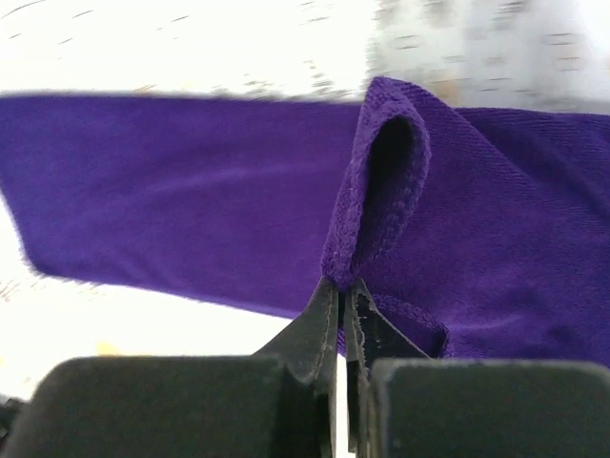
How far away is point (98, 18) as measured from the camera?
0.25 m

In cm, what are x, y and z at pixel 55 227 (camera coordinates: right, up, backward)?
(-18.9, 0.1, -33.3)

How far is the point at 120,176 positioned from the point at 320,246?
14.4cm

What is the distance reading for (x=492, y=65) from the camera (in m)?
0.18

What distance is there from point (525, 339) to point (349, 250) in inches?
6.17

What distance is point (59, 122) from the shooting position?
28.7cm

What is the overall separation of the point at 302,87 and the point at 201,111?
6.4cm

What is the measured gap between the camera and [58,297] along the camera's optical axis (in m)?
0.38

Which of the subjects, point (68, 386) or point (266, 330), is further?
point (266, 330)

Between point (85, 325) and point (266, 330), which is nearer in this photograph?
point (266, 330)

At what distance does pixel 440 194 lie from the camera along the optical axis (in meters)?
0.20

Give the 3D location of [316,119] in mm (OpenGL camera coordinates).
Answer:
(7, 59, -223)

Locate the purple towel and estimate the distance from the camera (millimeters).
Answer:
(176, 196), 282 millimeters

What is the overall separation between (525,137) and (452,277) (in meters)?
0.08

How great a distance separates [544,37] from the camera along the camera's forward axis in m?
0.17

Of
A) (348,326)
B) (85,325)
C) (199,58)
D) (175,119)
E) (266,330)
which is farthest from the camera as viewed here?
(85,325)

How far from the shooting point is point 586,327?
0.21 metres

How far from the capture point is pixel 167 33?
234 millimetres
